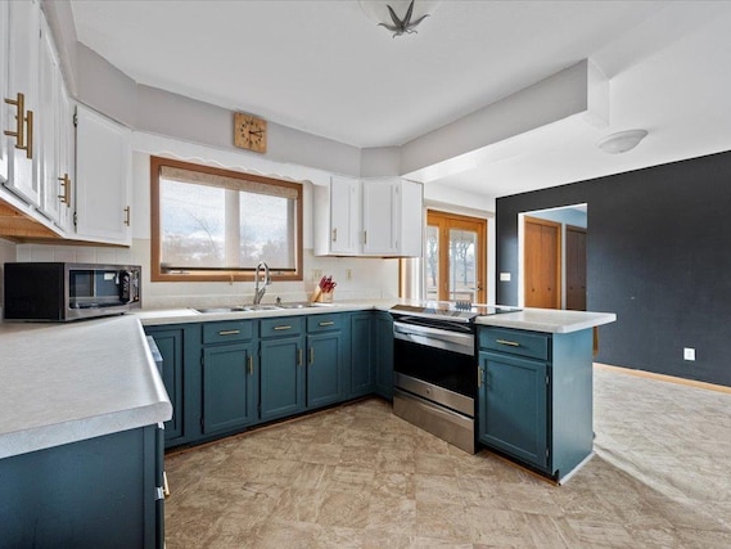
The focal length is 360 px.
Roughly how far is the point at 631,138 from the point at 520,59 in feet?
5.18

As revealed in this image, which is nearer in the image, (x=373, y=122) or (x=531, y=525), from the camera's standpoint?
(x=531, y=525)

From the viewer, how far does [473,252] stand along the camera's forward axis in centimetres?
545

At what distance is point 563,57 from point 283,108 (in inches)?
73.3

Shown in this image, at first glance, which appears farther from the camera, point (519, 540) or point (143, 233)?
point (143, 233)

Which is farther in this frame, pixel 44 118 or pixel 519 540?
pixel 519 540

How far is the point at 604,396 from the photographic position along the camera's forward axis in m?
3.37

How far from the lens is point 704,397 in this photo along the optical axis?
3.34 meters

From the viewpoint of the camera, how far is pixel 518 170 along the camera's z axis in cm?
413

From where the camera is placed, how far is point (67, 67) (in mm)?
1684

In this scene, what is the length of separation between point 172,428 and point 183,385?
0.86ft

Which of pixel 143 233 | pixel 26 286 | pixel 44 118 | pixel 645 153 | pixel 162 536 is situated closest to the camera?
pixel 162 536

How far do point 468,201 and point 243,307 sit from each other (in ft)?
11.8

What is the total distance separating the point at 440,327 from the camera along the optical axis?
2455mm

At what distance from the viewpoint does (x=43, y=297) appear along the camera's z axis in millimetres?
1816

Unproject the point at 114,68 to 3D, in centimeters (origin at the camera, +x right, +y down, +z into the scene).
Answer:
(-153, -125, 212)

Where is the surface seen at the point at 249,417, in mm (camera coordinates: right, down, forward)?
(-800, 982, 2429)

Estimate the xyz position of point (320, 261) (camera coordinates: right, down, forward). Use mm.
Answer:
(-456, -129, 3555)

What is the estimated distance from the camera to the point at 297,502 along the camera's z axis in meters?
1.77

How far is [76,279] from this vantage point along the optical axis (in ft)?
6.34

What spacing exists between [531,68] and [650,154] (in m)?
2.37

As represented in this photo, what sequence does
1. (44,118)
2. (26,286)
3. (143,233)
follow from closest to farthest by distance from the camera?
(44,118) → (26,286) → (143,233)

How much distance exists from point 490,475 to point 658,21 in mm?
2520
